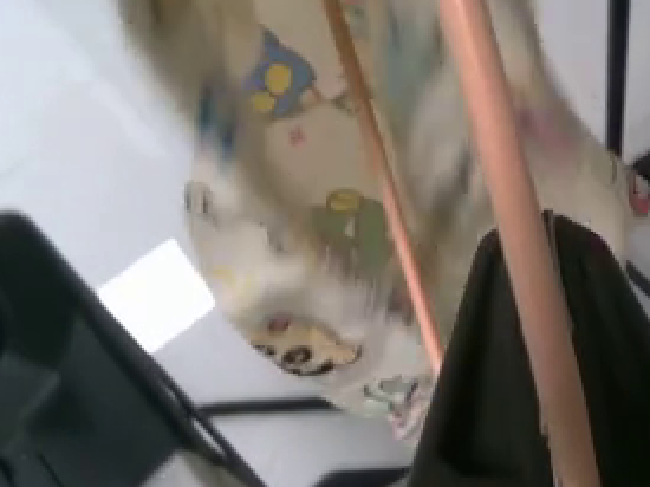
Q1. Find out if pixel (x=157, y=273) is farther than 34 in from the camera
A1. yes

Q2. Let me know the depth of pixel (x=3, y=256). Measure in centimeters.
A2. 48.5

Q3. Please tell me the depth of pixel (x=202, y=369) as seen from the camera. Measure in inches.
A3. 48.6

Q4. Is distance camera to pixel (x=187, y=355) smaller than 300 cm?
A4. yes

